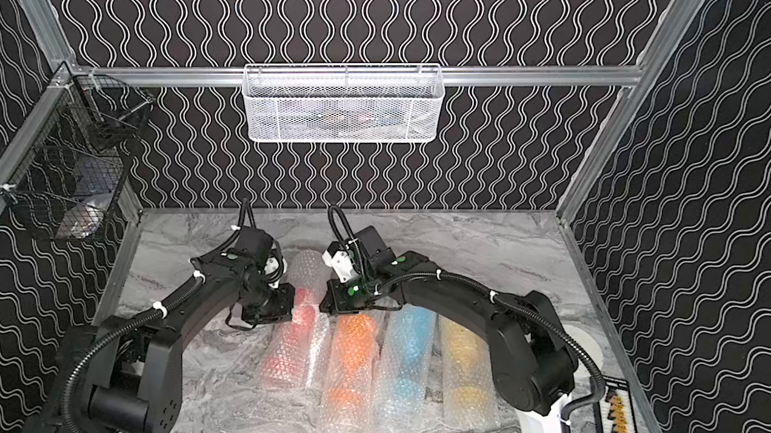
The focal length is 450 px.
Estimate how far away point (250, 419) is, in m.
0.88
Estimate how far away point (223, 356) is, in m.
0.96
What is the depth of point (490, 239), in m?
1.17
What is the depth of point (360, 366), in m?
0.86
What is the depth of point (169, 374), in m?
0.50
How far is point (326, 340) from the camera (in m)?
0.93
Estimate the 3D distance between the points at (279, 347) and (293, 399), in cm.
11.4
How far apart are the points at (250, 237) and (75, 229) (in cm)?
31.0
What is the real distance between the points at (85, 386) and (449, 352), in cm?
64.8
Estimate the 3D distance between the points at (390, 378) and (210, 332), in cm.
41.1
